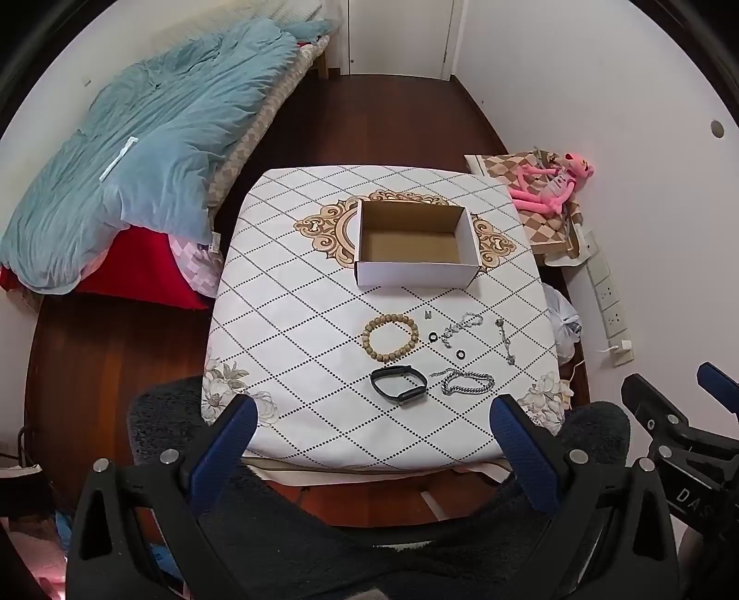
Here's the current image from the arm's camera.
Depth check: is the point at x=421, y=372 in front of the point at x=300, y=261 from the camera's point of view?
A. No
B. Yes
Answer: B
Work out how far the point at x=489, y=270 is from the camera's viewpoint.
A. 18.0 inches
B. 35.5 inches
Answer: A
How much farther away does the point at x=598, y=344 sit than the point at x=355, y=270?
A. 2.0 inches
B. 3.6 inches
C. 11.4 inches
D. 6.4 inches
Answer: C
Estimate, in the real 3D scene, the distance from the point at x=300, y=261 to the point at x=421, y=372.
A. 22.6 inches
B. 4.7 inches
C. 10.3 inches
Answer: C
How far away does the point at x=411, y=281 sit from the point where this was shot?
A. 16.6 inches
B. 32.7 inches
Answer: A
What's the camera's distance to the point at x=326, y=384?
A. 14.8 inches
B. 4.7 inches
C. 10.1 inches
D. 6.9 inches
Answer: A
